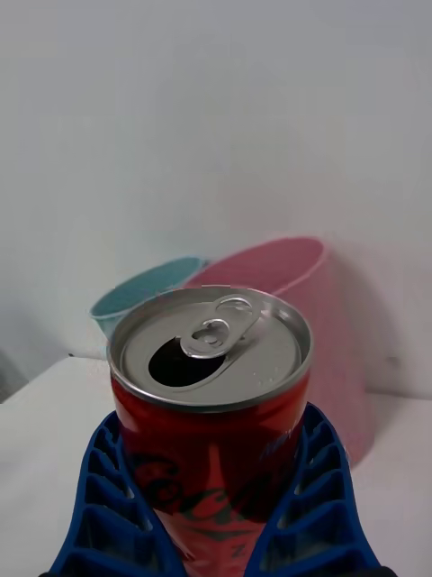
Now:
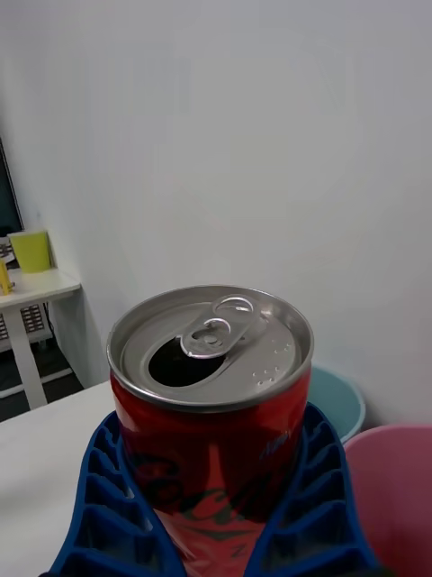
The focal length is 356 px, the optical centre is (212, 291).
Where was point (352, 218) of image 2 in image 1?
[136, 123]
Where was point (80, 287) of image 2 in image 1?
out of view
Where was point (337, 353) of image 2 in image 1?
[172, 237]
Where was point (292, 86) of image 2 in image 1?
[57, 32]
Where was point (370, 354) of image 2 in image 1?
[189, 223]
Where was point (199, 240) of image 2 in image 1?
[46, 202]
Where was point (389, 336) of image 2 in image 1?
[193, 202]
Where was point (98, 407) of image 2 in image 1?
[15, 400]
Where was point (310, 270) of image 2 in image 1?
[129, 181]
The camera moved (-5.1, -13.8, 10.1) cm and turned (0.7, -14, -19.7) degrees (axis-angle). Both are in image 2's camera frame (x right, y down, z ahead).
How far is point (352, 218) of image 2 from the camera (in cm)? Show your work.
In image 1: (136, 123)
Lens distortion: small
Without the rotation = (136, 123) rotated by (-0.7, 14, 19.7) degrees = (282, 128)
Parallax in y = 128 - 218 = -90 px
Pixels from centre = 128 - 291 = -163 px
Depth = (focal length * move down - pixels from centre * move ahead) / parallax = (356 * (-13.8) - (-163) * 10.1) / (-90) = (-4912.8 - (-1646.3)) / (-90) = -3266.5 / (-90) = 36.3 cm
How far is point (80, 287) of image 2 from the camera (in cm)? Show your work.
In image 1: out of view, so can't triangulate
Estimated depth ~ 143.3 cm
